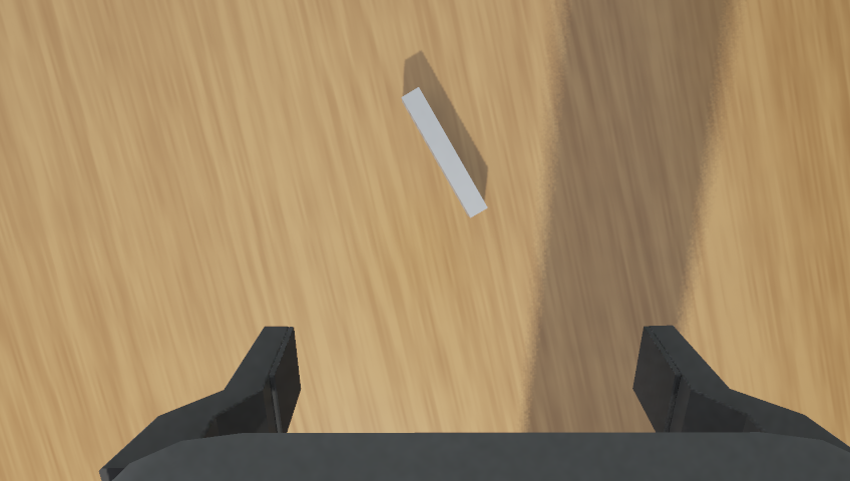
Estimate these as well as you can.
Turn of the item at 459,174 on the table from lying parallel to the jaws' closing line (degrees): 60
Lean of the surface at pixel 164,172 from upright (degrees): 90
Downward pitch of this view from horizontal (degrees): 84
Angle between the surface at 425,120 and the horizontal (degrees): 0
